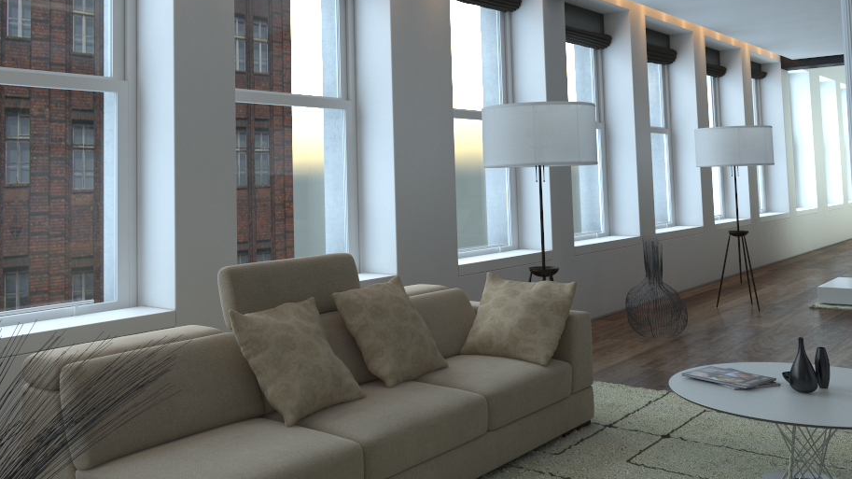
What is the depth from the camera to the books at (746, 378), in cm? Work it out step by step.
Opposite edges: (717, 370), (776, 382)
Physical size parallel to the image plane: about 25.6 cm
Size in pixels = sqrt((776 - 717)^2 + (382 - 370)^2) = 60 px
Focal length: about 830 px
Distance = focal length * physical size / size in pixels = 830 * 25.6 / 60 = 354.1 cm
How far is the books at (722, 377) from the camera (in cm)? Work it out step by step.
Opposite edges: (681, 373), (776, 382)
Physical size parallel to the image plane: about 40.2 cm
Size in pixels = sqrt((776 - 681)^2 + (382 - 373)^2) = 95 px
Distance = focal length * physical size / size in pixels = 830 * 40.2 / 95 = 351.2 cm
